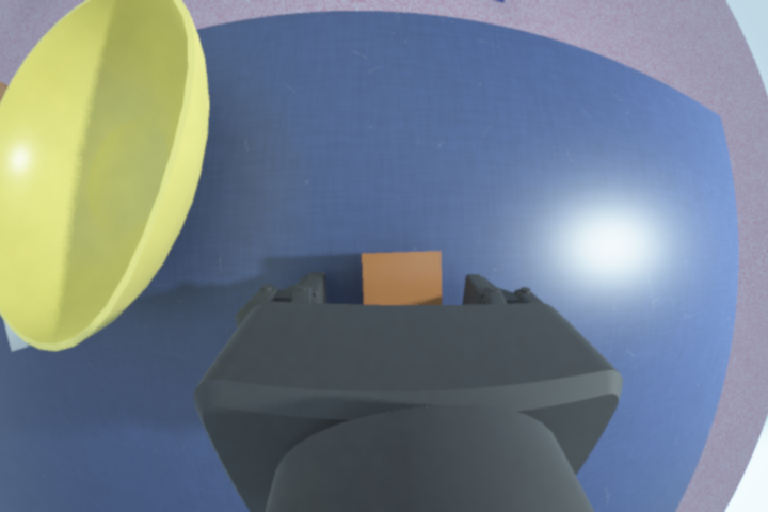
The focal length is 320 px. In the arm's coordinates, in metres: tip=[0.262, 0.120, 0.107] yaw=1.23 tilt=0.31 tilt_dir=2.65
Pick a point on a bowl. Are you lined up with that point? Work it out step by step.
Bowl: pixel (91, 166)
Going straight down, the gripper lands at: (393, 295)
Gap right in the image: about -0.203 m
Gap up in the image: about 0.076 m
Image right, in the arm's axes = (cos(yaw), sin(yaw)) = (cos(1.23), sin(1.23)) = (0.334, 0.942)
Image up, in the arm's axes = (-sin(yaw), cos(yaw)) = (-0.942, 0.334)
Move = gap right * image right + gap up * image up = -0.203 * (0.334, 0.942) + 0.076 * (-0.942, 0.334) = (-0.139, -0.166) m
Goal = tip + move = (0.262, 0.120) + (-0.139, -0.166) = (0.123, -0.046) m
Length of the move = sqrt((-0.139)^2 + (-0.166)^2) = 0.217 m
Lined up (within 0.02 m)? 0.217 >= 0.02, so no
